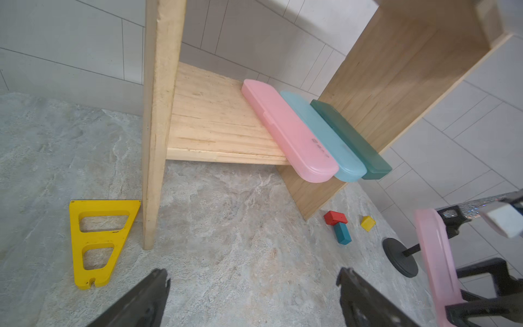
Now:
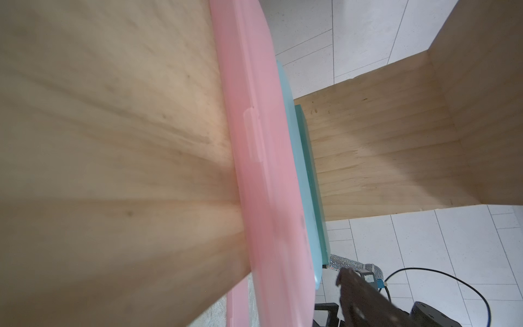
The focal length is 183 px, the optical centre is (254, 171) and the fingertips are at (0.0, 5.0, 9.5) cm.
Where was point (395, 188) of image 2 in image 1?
[413, 94]
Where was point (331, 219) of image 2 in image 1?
[380, 149]
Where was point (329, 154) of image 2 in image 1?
[355, 110]
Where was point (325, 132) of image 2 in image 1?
[345, 101]
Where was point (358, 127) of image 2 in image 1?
[363, 81]
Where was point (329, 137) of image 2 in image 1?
[349, 101]
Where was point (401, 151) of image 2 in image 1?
[400, 71]
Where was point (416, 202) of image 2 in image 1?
[435, 90]
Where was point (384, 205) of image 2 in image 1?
[413, 111]
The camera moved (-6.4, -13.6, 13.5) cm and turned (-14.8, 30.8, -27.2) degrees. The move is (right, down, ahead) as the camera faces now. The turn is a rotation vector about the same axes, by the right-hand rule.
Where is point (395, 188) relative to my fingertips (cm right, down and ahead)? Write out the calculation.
In image 1: (413, 94)
Lens distortion: small
With the camera's turn undone = (413, 94) rotated by (14.8, -30.8, 27.2) degrees = (317, 113)
Disparity in x = 317 - 395 = -78 px
Pixels from centre = 317 - 254 = 63 px
Depth = (focal length · move right - pixels from centre · move ahead) / disparity = (183 · (-6.4) - 63 · 13.5) / (-78) = (-1171.2 - 850.5) / (-78) = -2021.7 / (-78) = 25.9 cm
Right of the camera ≈ 20.0 cm
Down from the camera ≈ 2.2 cm
Offset = (right, down, depth) - fingertips = (20.0, 2.2, 25.9) - (0.0, 5.0, 9.5) = (20.0, -2.8, 16.4) cm
Would the fingertips close on that exact spot? no
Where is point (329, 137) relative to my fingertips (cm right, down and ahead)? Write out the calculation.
In image 1: (349, 101)
Lens distortion: small, but non-square pixels can throw off triangulation
Depth by eye ≈ 29.4 cm
Right of the camera ≈ 12.1 cm
Down from the camera ≈ -5.2 cm
Offset = (right, down, depth) - fingertips = (12.1, -5.2, 29.4) - (0.0, 5.0, 9.5) = (12.1, -10.2, 19.9) cm
Would the fingertips close on that exact spot? no
